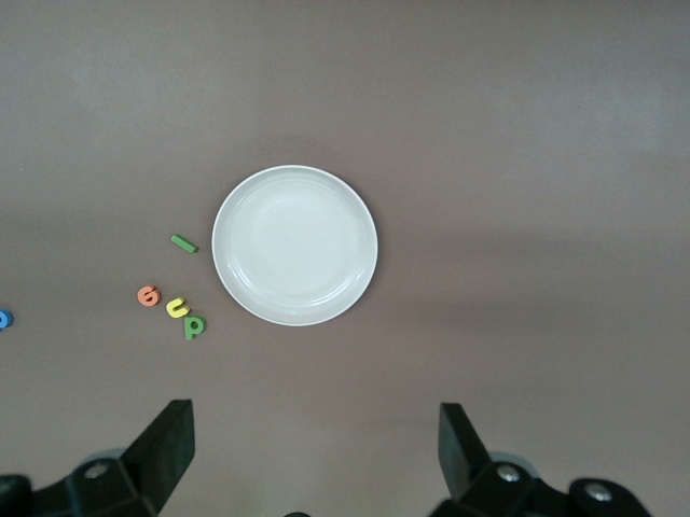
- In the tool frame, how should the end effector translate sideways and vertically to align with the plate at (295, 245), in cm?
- 5.0 centimetres to the left / 3.7 centimetres up
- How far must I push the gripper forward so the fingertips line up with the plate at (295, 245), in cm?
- About 36.3 centimetres
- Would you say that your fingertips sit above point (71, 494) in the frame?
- Yes
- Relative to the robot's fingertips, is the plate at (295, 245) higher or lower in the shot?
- Higher
